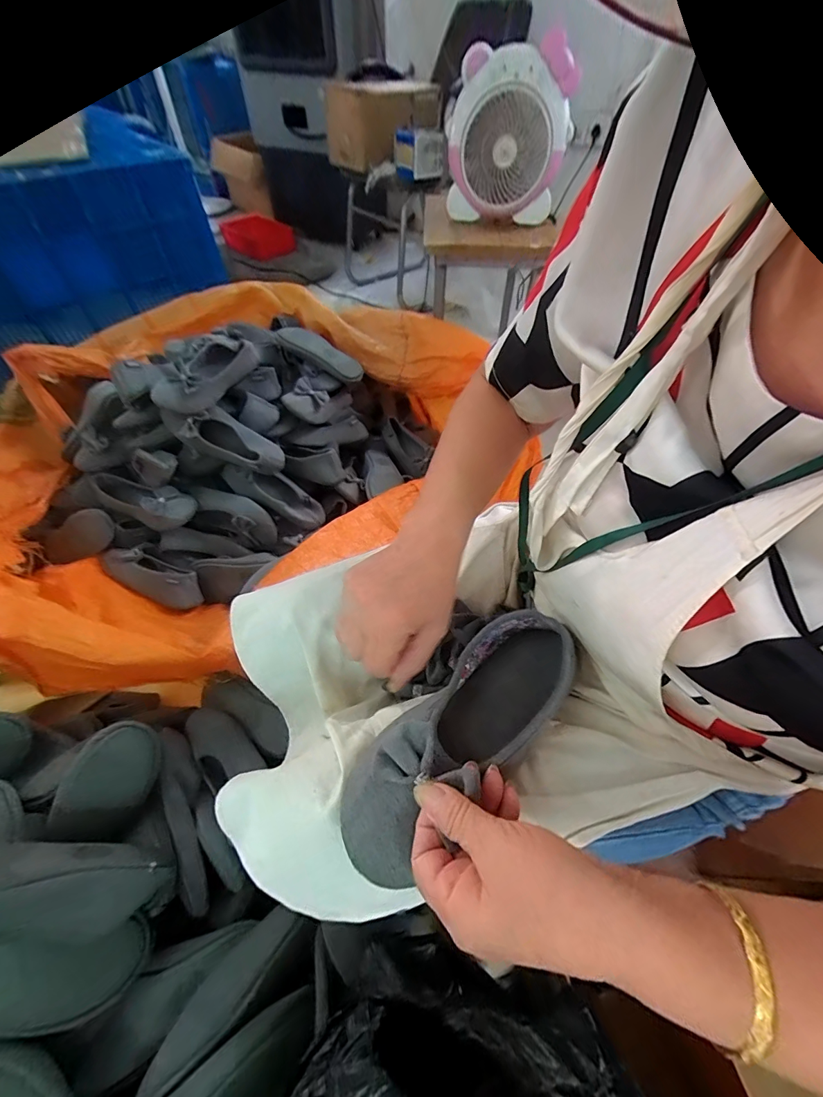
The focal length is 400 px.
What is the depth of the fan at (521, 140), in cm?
80.8
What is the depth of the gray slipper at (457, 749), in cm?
30.0
